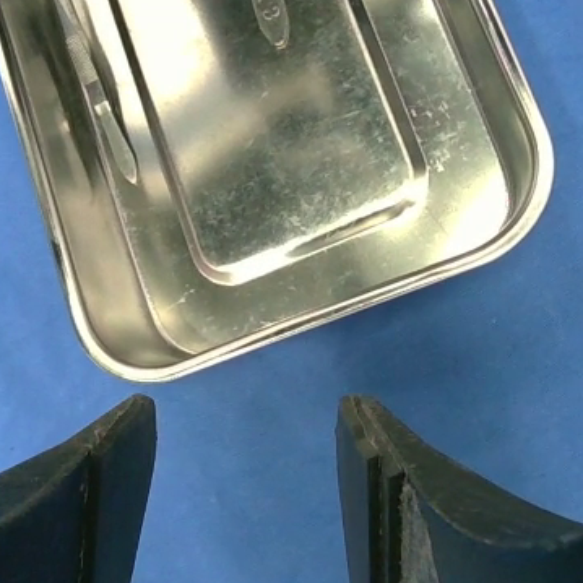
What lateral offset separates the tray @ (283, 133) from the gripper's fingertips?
1.2 cm to the right

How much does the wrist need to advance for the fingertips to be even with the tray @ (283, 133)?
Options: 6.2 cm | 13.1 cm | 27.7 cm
13.1 cm

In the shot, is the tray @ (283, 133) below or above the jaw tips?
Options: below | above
above

